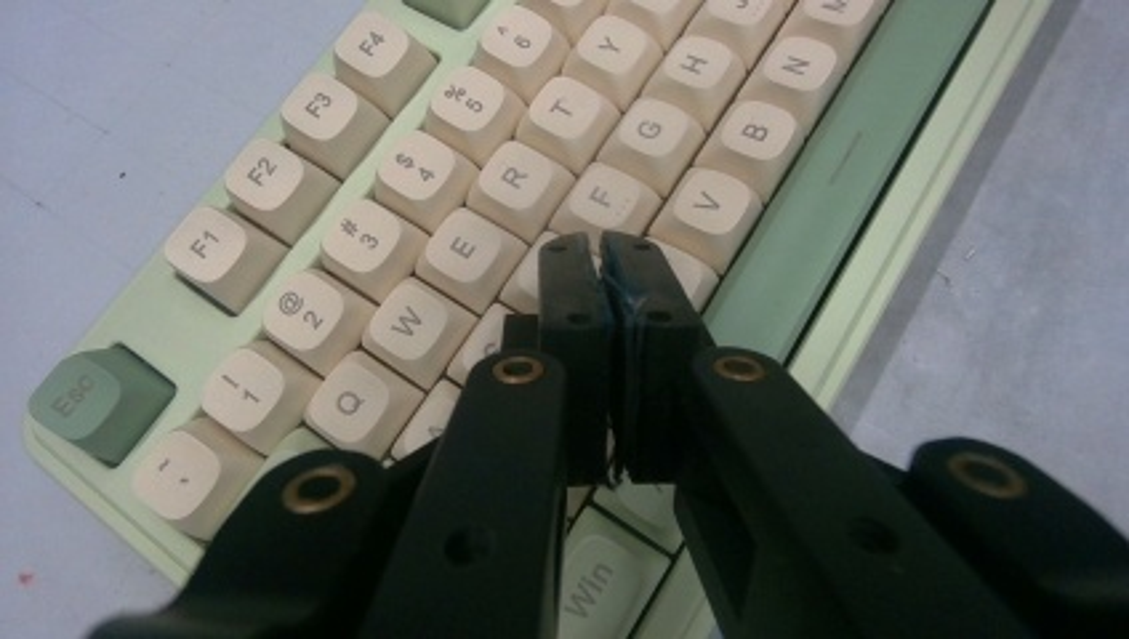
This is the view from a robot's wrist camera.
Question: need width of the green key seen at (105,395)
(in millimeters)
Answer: Roughly 20 mm

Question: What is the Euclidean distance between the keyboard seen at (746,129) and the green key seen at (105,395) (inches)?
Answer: Roughly 5.4 in

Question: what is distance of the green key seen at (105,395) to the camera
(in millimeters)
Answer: Roughly 112 mm

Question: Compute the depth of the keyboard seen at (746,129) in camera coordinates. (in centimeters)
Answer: Roughly 11.9 cm

